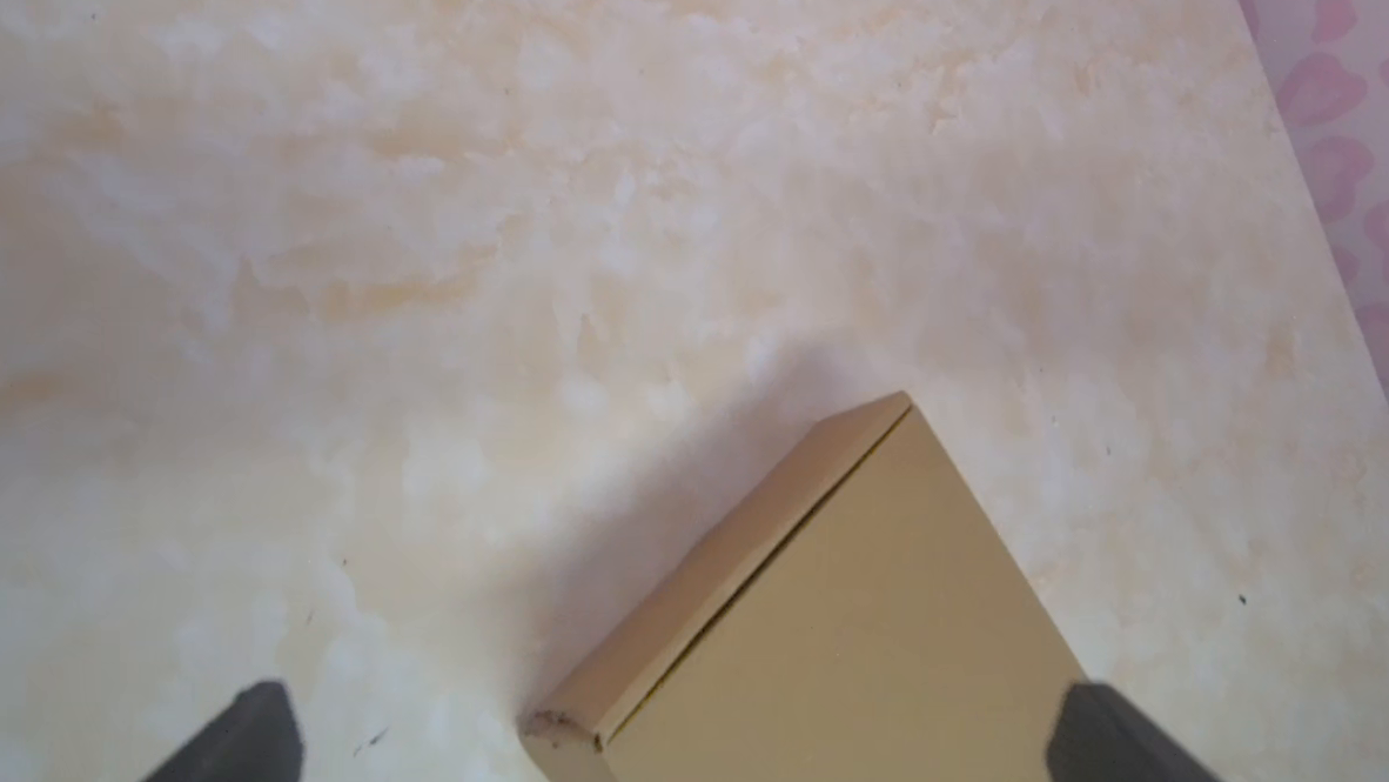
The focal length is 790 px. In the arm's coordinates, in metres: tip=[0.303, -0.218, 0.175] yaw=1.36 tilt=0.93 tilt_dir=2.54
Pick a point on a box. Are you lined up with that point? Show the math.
Box: at (792, 746)
Going straight down, the gripper lands at: (403, 663)
Error right in the image: about 0.100 m
Error up in the image: about -0.022 m
Image right, in the arm's axes = (cos(yaw), sin(yaw)) = (cos(1.36), sin(1.36)) = (0.209, 0.978)
Image up, in the arm's axes = (-sin(yaw), cos(yaw)) = (-0.978, 0.209)
Move = error right * image right + error up * image up = 0.100 * (0.209, 0.978) + (-0.022) * (-0.978, 0.209) = (0.042, 0.093) m
Goal = tip + move = (0.303, -0.218) + (0.042, 0.093) = (0.345, -0.125) m
Distance to move = sqrt(0.042^2 + 0.093^2) = 0.102 m
Lined up (within 0.02 m)? 0.102 >= 0.02, so no
